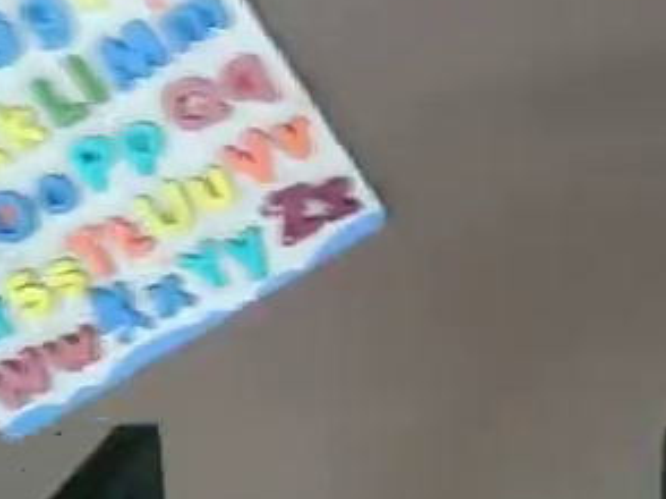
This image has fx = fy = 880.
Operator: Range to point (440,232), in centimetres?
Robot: 57.4 cm
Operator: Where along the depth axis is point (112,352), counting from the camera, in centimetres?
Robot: 61.4 cm
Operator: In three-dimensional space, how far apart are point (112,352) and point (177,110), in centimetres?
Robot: 17.3 cm
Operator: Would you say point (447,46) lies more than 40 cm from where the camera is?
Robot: Yes
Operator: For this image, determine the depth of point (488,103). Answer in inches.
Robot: 21.2 in
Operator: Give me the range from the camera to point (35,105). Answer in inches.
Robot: 21.7 in
